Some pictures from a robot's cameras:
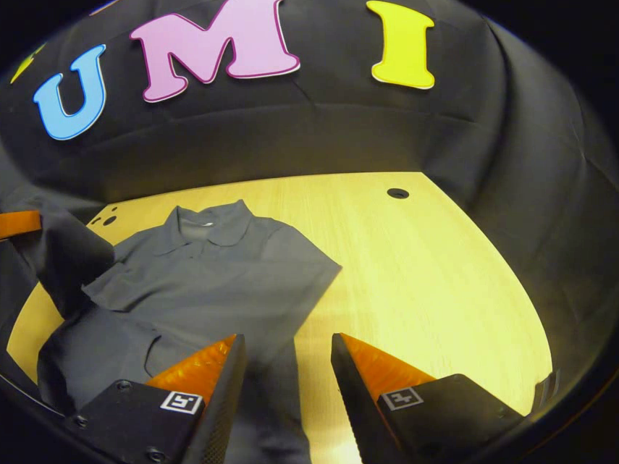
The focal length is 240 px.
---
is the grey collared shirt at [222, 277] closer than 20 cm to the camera No.
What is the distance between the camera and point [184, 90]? Somewhere near 37.1 cm.
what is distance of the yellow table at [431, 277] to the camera Around 31.6 cm.
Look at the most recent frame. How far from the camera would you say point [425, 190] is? 55.3 cm from the camera.
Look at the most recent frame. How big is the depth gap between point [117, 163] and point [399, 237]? Estimated 8.4 cm.
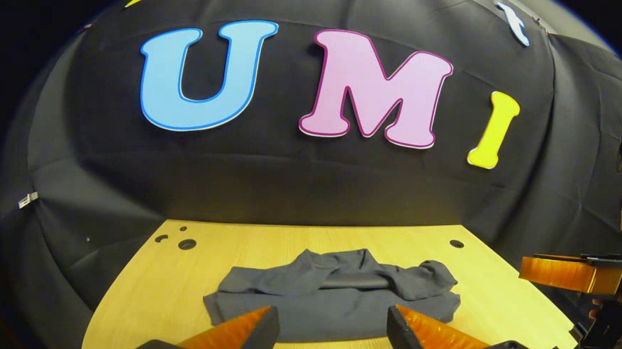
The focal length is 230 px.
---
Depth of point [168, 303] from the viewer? Estimated at 32.5 cm.
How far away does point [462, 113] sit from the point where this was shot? About 52.5 cm from the camera.
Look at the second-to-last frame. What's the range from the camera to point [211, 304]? Point [211, 304] sits about 28.4 cm away.
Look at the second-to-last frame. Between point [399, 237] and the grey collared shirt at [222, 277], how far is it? My estimate is 31.3 cm.
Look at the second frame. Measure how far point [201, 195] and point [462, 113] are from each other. Just about 78.7 cm.
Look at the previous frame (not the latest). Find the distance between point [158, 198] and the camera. Around 61.5 cm.
